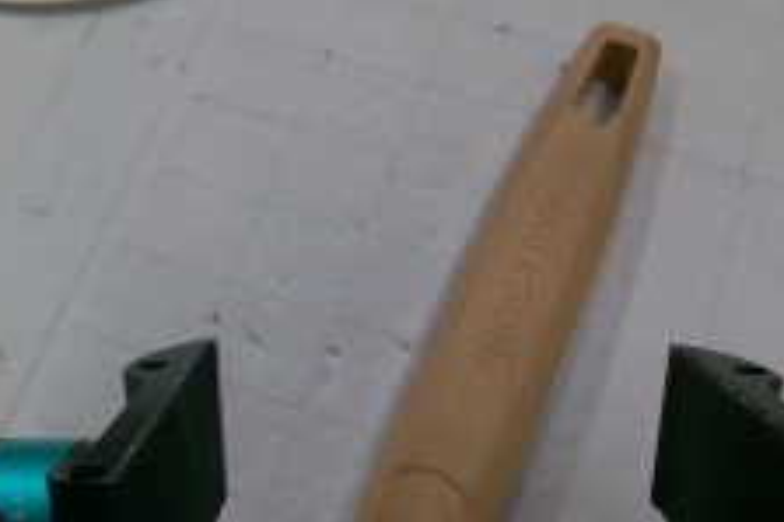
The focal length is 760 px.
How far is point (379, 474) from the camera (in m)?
0.128
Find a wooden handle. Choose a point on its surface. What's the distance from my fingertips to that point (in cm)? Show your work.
Where the fingertips would meet: pixel (432, 407), depth ≈ 11.4 cm
Wooden handle: pixel (453, 450), depth ≈ 12.6 cm
Forward = object depth - fingertip depth = 12.6 - 11.4 = 1.2 cm
Right of the fingertips ≈ 0.5 cm
Down from the fingertips ≈ 0.8 cm
Straight-line distance = √(forward² + right² + down²) = √(1.2² + 0.5² + 0.8²) = 1.5 cm
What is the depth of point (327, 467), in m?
0.146
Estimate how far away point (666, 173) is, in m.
0.162
